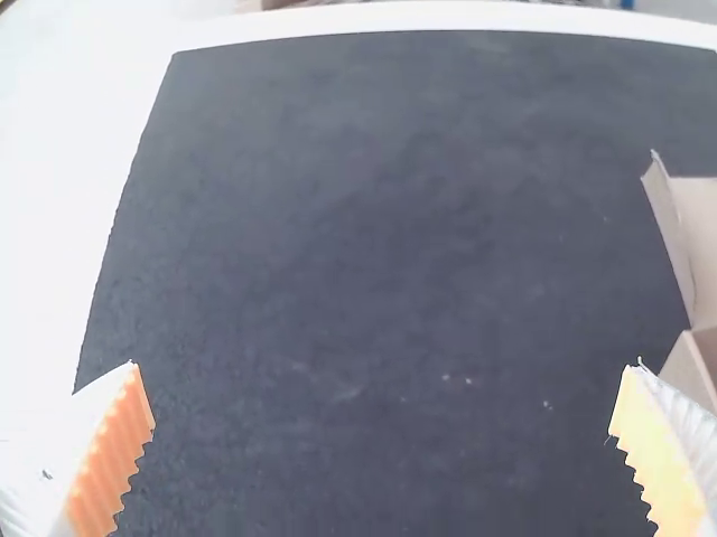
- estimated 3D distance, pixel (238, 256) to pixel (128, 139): 275 mm
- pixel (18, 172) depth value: 632 mm
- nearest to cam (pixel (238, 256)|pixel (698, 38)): pixel (238, 256)
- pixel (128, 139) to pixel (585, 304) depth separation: 180 mm
